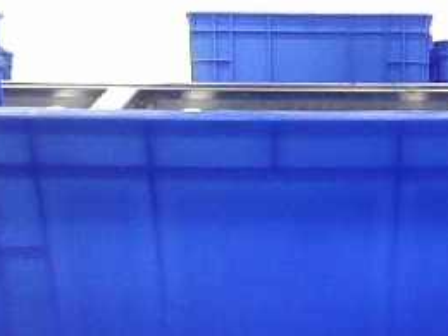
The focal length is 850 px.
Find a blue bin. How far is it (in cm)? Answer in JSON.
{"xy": [235, 47], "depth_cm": 151.6}
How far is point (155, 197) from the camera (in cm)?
48.4
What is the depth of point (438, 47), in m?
1.869
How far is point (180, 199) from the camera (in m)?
0.485
